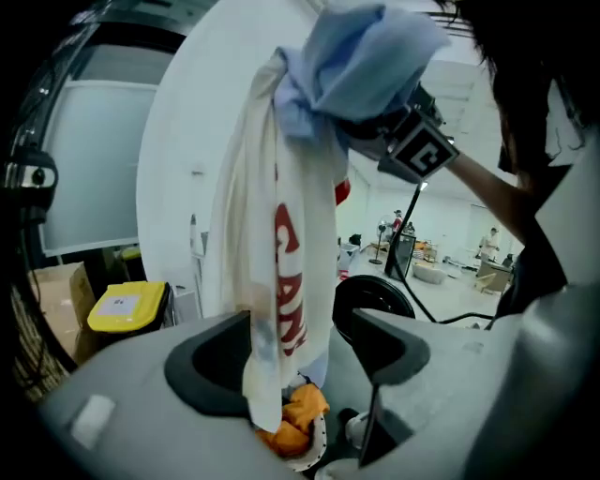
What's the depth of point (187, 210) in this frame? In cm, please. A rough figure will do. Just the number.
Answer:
73
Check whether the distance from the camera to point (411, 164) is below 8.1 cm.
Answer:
no
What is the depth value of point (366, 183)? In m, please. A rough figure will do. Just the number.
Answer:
4.56
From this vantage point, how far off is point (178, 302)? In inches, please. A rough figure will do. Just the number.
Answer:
24
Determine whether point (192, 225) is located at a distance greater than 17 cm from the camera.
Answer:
yes
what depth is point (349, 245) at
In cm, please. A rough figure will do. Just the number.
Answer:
222
